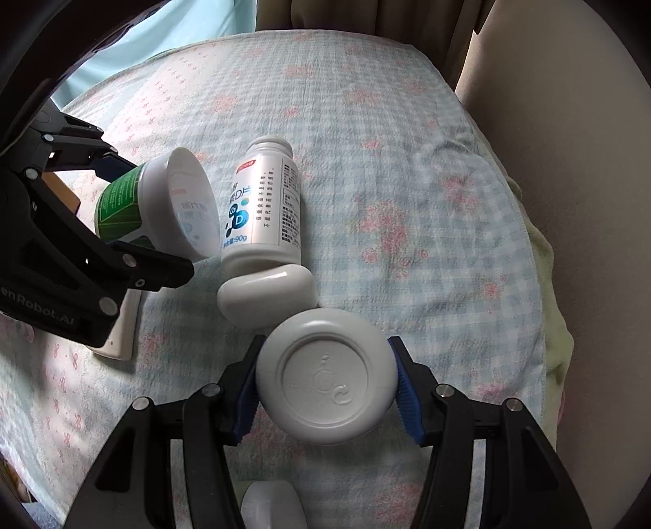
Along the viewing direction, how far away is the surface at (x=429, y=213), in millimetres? around 182 millimetres
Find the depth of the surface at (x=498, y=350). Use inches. around 5.6 inches
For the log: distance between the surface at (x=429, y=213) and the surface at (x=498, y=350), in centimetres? around 11.8 centimetres
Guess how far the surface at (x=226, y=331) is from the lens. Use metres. around 0.134 metres
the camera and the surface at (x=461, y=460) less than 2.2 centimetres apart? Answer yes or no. no
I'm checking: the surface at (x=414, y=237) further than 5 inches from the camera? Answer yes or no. yes
